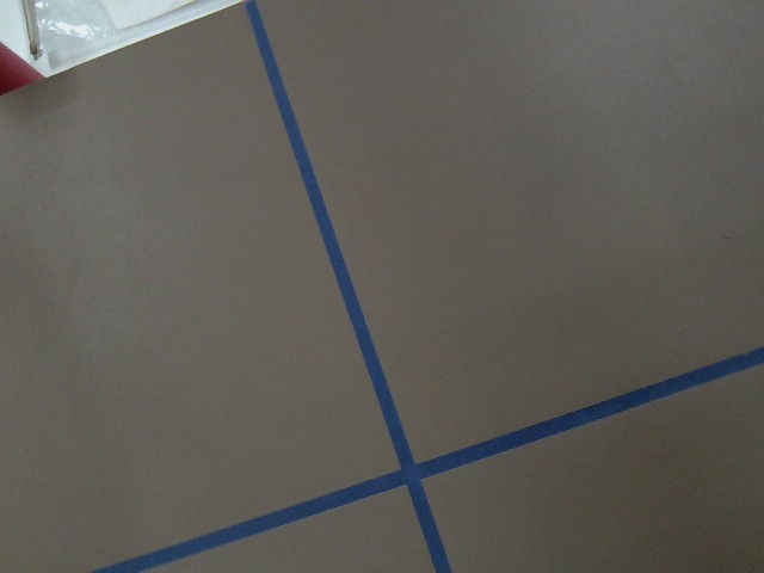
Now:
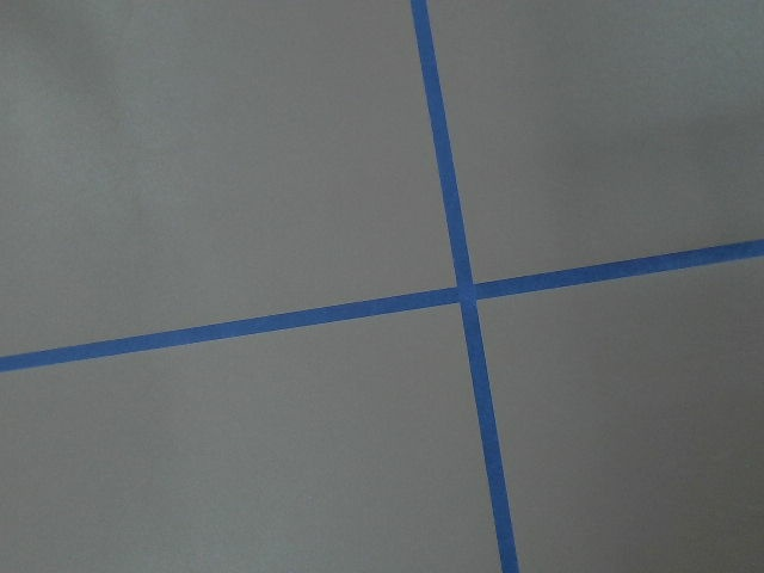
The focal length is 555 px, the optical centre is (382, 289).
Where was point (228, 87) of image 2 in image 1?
[174, 319]
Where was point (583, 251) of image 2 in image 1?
[506, 418]
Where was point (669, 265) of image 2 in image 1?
[584, 419]
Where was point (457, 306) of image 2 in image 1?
[405, 488]
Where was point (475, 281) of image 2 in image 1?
[416, 461]
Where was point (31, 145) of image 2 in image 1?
[3, 396]
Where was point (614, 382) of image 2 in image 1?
[559, 538]
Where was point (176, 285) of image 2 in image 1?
[145, 509]
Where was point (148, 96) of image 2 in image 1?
[104, 337]
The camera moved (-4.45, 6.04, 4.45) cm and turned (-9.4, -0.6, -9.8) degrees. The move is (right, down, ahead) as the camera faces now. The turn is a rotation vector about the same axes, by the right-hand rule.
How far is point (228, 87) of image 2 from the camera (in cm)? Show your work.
Same point in image 1: (174, 319)
Lens distortion: small
With the camera's turn undone = (174, 319) rotated by (9.4, 0.6, 9.8) degrees = (184, 192)
Disparity in y = 192 - 87 = 105 px
Pixels from centre = 192 - 289 = -97 px
Depth = (focal length * move down - pixels from centre * move ahead) / disparity = (555 * 6.04 - (-97) * 4.45) / 105 = (3352.2 - (-431.65)) / 105 = 3783.85 / 105 = 36.0 cm
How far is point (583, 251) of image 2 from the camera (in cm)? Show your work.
Same point in image 1: (506, 418)
Lens distortion: small
With the camera's turn undone = (506, 418) rotated by (9.4, 0.6, 9.8) degrees = (493, 344)
Disparity in y = 344 - 251 = 93 px
Pixels from centre = 344 - 289 = 55 px
Depth = (focal length * move down - pixels from centre * move ahead) / disparity = (555 * 6.04 - 55 * 4.45) / 93 = (3352.2 - 244.75) / 93 = 3107.45 / 93 = 33.4 cm
